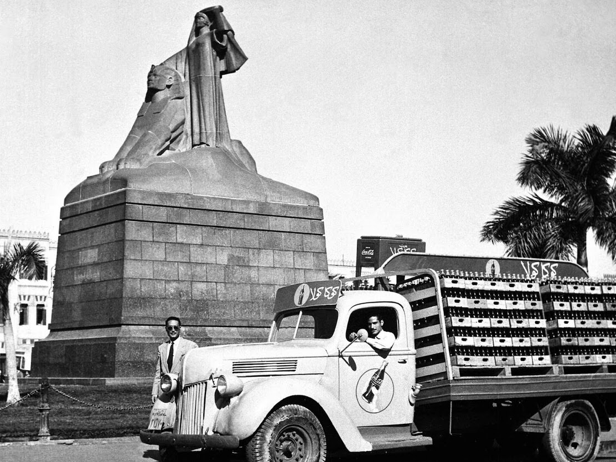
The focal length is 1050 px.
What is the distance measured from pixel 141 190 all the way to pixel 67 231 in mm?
2896

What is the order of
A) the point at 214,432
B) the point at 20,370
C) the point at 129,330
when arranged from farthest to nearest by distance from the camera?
the point at 20,370 → the point at 129,330 → the point at 214,432

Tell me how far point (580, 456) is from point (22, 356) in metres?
64.4

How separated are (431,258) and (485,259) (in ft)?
2.38

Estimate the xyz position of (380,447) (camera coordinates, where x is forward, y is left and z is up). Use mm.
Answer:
(11434, -794, -2371)

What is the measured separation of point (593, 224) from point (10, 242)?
46.2m

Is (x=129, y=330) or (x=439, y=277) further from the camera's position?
(x=129, y=330)

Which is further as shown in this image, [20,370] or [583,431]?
[20,370]

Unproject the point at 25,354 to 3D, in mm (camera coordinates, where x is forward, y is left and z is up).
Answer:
(72306, 19512, -8532)

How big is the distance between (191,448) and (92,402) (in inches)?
367

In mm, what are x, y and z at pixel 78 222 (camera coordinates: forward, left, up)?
(24900, 5448, 197)

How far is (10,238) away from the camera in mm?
65073

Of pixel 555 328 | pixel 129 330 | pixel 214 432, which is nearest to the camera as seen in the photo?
pixel 214 432

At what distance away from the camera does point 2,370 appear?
70676 mm

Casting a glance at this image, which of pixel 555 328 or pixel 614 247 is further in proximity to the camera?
pixel 614 247

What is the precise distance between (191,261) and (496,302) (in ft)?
41.7

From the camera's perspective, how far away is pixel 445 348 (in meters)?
11.6

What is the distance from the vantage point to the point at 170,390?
1125 centimetres

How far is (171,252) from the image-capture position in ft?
77.7

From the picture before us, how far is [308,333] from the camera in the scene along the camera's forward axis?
1186cm

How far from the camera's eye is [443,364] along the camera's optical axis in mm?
11682

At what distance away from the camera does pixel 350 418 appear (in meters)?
11.0

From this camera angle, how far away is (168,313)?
75.7 feet
